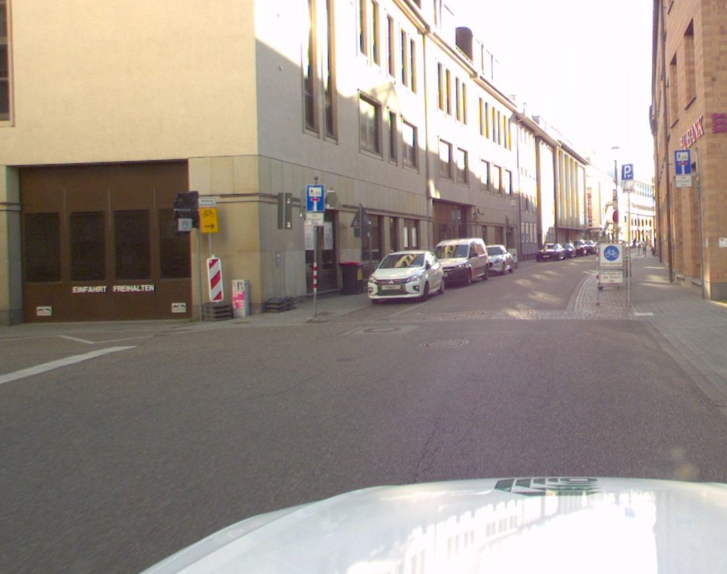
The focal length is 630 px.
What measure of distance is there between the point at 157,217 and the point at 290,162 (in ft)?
11.8

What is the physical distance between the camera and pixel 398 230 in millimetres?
27254

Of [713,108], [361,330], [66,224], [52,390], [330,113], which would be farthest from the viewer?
[330,113]

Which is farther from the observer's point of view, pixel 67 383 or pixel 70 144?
pixel 70 144

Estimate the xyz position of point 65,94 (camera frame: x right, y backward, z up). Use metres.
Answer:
(-7.25, -18.53, 4.96)

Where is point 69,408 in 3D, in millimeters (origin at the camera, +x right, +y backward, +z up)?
(-2875, -7772, -1210)

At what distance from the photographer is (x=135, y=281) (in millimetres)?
18800

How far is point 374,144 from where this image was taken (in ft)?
82.9

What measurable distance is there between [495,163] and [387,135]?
1895cm

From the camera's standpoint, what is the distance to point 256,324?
15169mm

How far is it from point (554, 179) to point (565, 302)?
168ft

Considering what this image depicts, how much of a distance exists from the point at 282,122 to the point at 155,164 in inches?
127

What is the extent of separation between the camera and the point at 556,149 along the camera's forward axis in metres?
62.8

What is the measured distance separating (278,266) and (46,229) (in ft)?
23.9

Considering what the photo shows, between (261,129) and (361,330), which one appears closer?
(361,330)

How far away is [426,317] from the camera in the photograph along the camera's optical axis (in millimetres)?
13753

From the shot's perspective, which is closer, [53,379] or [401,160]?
[53,379]

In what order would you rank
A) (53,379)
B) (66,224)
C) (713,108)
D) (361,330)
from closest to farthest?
(53,379)
(361,330)
(713,108)
(66,224)

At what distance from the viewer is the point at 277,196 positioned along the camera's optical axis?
17.9m

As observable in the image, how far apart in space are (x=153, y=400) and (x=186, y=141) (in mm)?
11176

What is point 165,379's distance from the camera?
8915 millimetres

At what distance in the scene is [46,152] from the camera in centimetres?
1880

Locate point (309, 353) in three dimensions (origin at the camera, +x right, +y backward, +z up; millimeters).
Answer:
(-654, -9838, -938)
